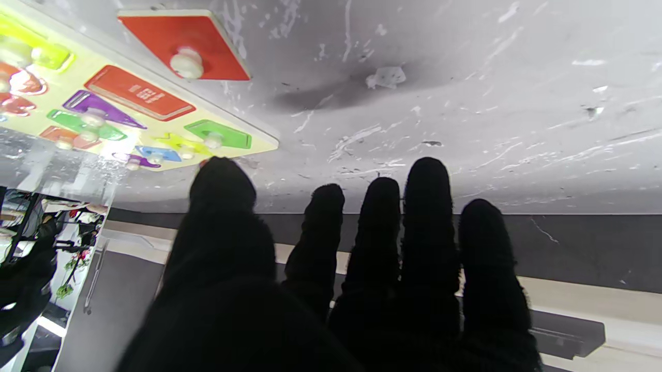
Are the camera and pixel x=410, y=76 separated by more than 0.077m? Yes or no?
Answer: Yes.
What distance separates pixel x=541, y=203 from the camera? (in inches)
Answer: I'd say 13in.
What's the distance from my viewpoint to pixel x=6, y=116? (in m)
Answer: Somewhere near 0.23m.
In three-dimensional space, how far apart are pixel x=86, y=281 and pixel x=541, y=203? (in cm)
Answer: That's roughly 120cm.
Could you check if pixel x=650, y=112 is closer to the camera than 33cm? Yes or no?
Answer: Yes.
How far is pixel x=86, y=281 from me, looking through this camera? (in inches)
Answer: That's 35in.
